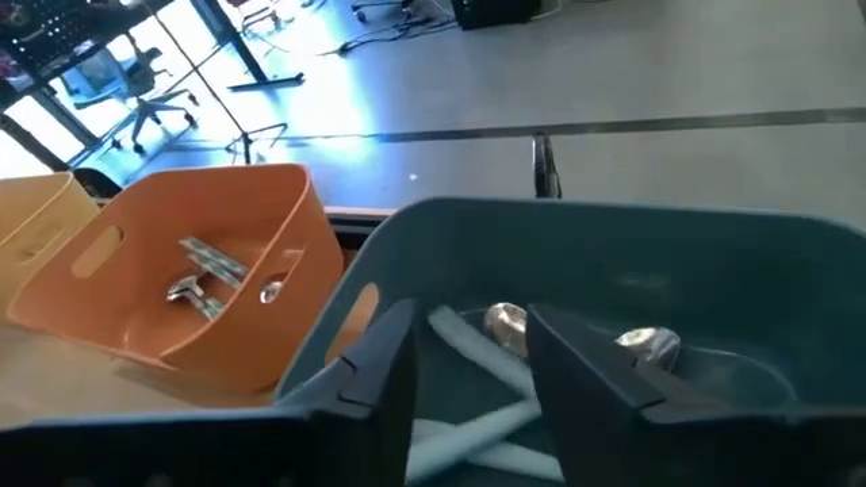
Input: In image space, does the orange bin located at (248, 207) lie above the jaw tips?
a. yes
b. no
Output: a. yes
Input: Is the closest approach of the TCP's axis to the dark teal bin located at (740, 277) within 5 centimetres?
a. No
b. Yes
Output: a. No
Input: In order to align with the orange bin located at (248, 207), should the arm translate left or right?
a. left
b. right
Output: a. left
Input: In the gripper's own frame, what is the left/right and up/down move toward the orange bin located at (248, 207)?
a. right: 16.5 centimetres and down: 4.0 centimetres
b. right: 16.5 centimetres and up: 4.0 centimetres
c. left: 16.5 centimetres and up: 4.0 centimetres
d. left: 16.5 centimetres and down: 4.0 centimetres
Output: d. left: 16.5 centimetres and down: 4.0 centimetres
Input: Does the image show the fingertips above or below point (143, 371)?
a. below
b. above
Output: b. above
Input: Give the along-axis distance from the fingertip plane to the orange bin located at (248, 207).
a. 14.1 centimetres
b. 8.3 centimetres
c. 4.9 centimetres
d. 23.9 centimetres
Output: d. 23.9 centimetres
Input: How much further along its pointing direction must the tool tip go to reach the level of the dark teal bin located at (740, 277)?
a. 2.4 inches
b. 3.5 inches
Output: a. 2.4 inches
